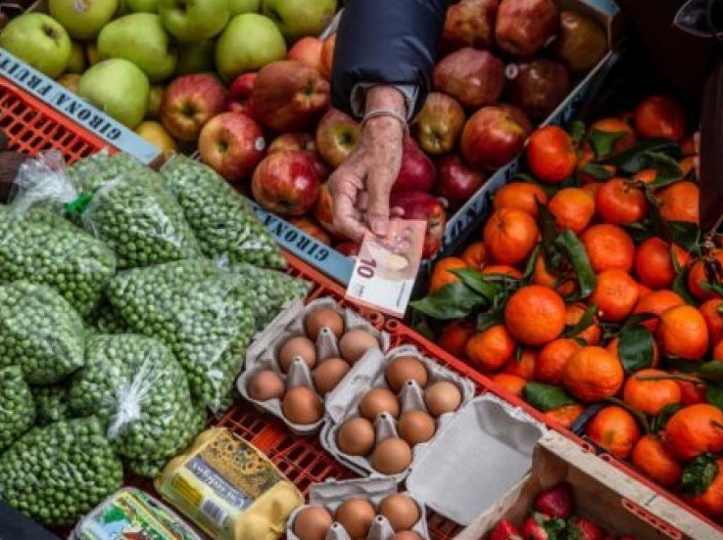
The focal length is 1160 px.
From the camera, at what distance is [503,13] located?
3.53 m

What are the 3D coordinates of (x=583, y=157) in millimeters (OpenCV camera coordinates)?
(655, -334, 3428)

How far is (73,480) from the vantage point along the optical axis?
241 cm

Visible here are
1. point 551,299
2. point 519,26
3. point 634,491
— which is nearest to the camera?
point 634,491

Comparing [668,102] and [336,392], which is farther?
[668,102]

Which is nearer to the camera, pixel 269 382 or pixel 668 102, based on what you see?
pixel 269 382

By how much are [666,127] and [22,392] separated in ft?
6.48

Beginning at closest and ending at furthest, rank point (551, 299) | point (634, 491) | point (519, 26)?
1. point (634, 491)
2. point (551, 299)
3. point (519, 26)

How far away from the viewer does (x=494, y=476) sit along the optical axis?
263cm

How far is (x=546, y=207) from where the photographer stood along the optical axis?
3160 mm

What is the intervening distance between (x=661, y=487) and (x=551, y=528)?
1.52 ft

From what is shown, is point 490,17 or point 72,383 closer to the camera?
point 72,383

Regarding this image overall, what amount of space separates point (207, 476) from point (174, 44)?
1.72 metres

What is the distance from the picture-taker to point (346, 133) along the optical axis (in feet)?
10.9

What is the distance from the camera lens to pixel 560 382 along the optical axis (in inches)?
115

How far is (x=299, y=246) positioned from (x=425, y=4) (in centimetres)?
73

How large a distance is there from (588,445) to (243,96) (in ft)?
5.13

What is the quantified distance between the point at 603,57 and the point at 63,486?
213cm

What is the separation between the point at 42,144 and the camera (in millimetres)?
3252

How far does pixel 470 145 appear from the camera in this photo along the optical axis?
3.36 meters

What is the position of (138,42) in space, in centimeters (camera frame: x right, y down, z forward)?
(-70, -71, 362)

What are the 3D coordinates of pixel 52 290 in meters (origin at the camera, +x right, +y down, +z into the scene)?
(-0.67, 0.04, 2.53)

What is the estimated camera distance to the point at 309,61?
3.57 meters
